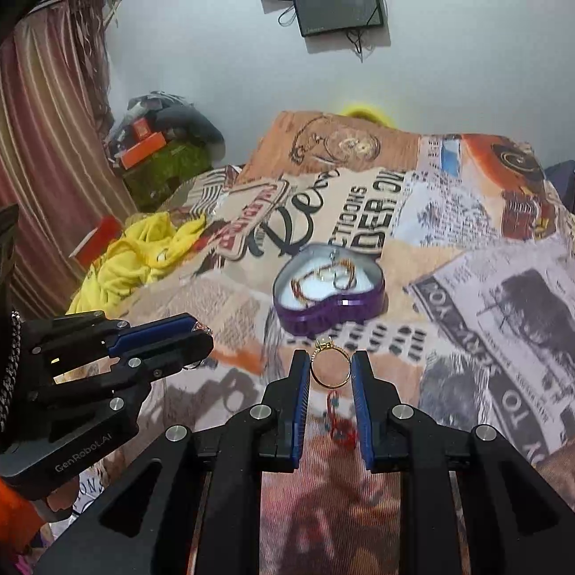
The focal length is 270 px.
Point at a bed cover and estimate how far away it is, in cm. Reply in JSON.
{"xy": [495, 329], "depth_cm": 20.9}
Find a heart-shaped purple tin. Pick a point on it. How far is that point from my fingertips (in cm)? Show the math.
Where the fingertips would meet: pixel (328, 368), depth ~ 12.9 cm
Heart-shaped purple tin: pixel (360, 303), depth ~ 23.4 cm
Ahead = object depth - fingertip depth = 23.4 - 12.9 = 10.5 cm
Right of the fingertips ~ 2.9 cm
Down from the fingertips ~ -2.8 cm
Distance = sqrt(ahead**2 + right**2 + down**2) = sqrt(10.5**2 + 2.9**2 + (-2.8)**2) = 11.2 cm
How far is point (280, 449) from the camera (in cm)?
6.6
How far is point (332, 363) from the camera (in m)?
0.21
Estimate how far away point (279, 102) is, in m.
1.24
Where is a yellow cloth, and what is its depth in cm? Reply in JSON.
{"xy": [151, 247], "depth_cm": 55.2}
